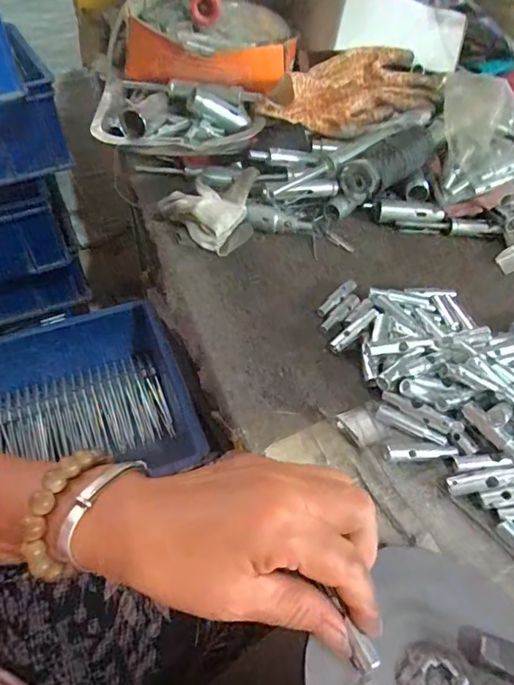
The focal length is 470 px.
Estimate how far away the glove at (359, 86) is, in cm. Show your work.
Edge pixels: (255, 112), (413, 60)
True size ≈ 18.4 cm
Size in pixels = √((413 − 255)² + (112 − 60)²) = 166 px
Distance from the camera = focal length × true size ÷ size in pixels = 470 × 18.4 ÷ 166 = 52.1 cm
